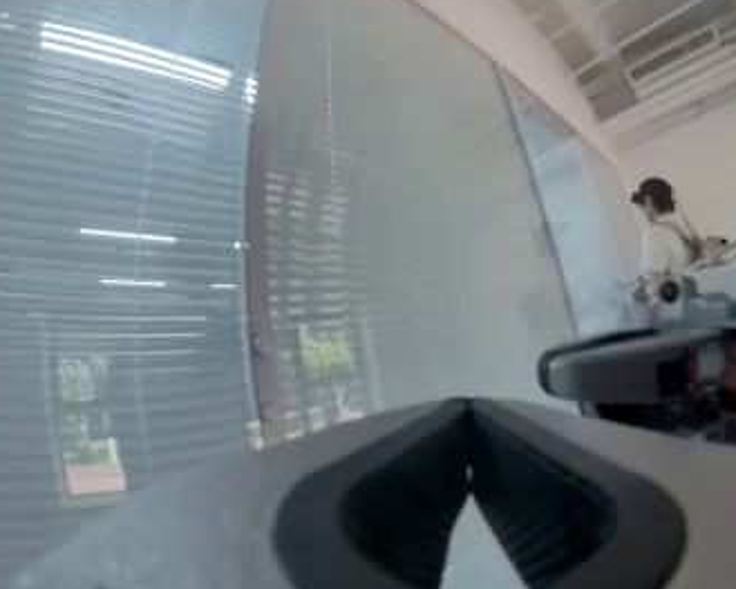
> Which lies at the greater depth: point x=468, y=298 or point x=515, y=59? Reply in plain English.
Point x=515, y=59 lies farther out.
> how much further back is point x=468, y=330 compared to point x=361, y=294
Reply in plain English.
Close to 5.2 inches.
> What's the depth of point x=285, y=137 in this frame? Reply in plain English.
I'd estimate 22.5 inches.
> how far away is point x=620, y=148 from the camera in this shot
Reply in plain English.
About 91.0 inches from the camera.
> Say the depth of point x=685, y=7. Reply in plain English.
48.3 inches from the camera.
> Distance from point x=685, y=7 to point x=515, y=59? Reply in plain English.
About 70.7 inches.
> I need the actual distance from point x=361, y=294 to point x=285, y=137, not the on-screen one. Reply in plain English.
My estimate is 12.3 inches.
